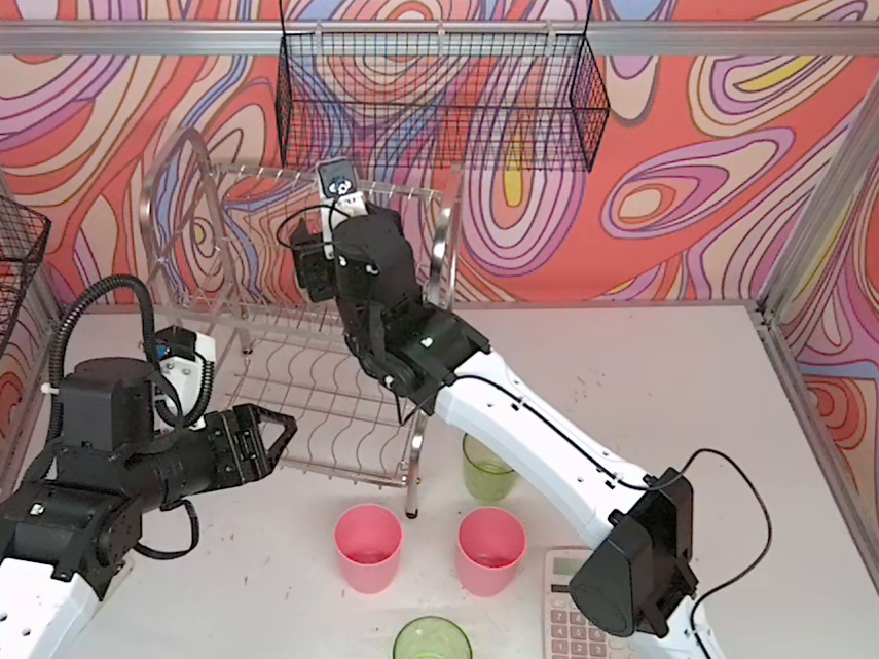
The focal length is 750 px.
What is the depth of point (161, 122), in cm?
103.5
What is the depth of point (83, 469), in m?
0.54
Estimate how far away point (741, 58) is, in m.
0.97
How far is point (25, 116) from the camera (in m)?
1.01
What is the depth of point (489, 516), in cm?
87.9
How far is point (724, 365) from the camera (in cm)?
117.6
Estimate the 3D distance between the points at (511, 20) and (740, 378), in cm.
63.3
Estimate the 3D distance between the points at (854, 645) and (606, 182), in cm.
69.0
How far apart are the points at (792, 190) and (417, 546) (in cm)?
77.4
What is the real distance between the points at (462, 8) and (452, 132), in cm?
16.3
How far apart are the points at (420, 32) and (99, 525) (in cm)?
69.9
